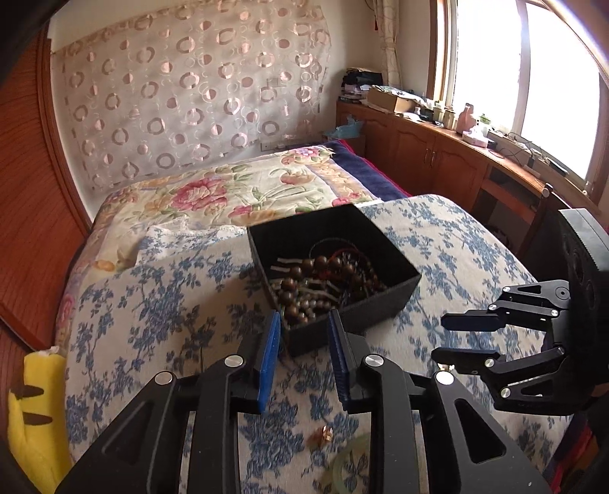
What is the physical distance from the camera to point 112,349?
183 mm

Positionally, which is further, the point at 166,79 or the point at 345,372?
the point at 166,79

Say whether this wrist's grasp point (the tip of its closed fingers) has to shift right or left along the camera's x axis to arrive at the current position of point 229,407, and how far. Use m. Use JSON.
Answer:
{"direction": "left", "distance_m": 0.021}

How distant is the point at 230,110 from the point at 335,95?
978 mm

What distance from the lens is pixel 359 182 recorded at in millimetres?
1039

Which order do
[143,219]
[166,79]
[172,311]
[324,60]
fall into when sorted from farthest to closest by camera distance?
[324,60] → [166,79] → [143,219] → [172,311]

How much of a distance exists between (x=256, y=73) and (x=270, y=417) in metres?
2.082

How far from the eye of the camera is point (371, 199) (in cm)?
92.8

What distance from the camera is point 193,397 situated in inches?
2.39

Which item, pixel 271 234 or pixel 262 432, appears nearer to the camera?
pixel 262 432

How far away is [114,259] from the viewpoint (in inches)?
24.54

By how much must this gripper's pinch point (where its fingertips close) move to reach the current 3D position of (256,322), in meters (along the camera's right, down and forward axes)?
(-0.047, 0.028, 0.091)

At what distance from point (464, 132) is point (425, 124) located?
0.993ft

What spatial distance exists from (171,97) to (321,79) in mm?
1280

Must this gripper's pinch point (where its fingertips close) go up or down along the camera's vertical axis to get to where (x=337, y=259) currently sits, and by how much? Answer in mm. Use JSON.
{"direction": "up", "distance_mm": 34}

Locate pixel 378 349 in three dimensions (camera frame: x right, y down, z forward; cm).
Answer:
(6.9, 8.5, 20.0)

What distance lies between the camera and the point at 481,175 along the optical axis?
0.950m

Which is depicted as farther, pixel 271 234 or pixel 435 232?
pixel 435 232

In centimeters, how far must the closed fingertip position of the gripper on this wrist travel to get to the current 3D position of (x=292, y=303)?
8.4

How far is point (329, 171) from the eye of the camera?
1.125 m

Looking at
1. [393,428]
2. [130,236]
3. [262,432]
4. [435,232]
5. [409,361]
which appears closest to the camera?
[393,428]

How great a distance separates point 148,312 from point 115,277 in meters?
0.104

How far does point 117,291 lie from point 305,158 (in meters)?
1.190

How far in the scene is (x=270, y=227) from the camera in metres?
0.245

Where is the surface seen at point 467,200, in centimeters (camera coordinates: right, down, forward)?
(96.1, -34.5, 110.0)

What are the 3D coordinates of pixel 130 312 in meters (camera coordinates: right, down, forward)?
(-0.210, 0.065, 0.220)

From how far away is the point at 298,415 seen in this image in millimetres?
159
